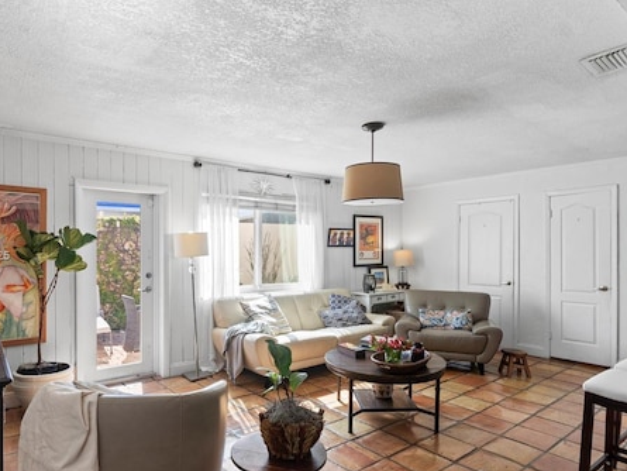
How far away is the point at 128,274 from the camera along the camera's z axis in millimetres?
4291

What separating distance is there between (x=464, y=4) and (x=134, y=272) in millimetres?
3793

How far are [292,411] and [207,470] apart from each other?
19.7 inches

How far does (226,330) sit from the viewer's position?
14.7 ft

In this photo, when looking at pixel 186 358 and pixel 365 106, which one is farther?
pixel 186 358

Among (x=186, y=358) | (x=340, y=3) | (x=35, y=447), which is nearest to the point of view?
(x=35, y=447)

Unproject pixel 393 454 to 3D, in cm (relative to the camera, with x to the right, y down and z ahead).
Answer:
(55, 151, 286)

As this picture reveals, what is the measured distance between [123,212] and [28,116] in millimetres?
1330

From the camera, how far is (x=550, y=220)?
5595mm

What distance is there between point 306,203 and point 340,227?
31.0 inches

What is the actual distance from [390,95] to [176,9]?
1.56 m

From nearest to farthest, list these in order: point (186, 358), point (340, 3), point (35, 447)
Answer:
1. point (35, 447)
2. point (340, 3)
3. point (186, 358)

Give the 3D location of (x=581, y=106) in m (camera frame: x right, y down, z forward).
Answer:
(1.93, -0.93, 3.27)

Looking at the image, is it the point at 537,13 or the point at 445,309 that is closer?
the point at 537,13

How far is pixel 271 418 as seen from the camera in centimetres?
167

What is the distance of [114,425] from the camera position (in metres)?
1.53

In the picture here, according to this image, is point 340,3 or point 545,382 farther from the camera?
point 545,382

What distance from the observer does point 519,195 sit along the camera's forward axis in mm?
5859

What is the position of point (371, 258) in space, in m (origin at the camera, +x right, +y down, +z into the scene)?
(0.90, 0.38, 6.75)

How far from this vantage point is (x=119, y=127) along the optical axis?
3517 millimetres

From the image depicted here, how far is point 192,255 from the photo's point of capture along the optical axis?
13.8ft

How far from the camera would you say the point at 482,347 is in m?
4.75

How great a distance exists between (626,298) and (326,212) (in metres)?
3.68
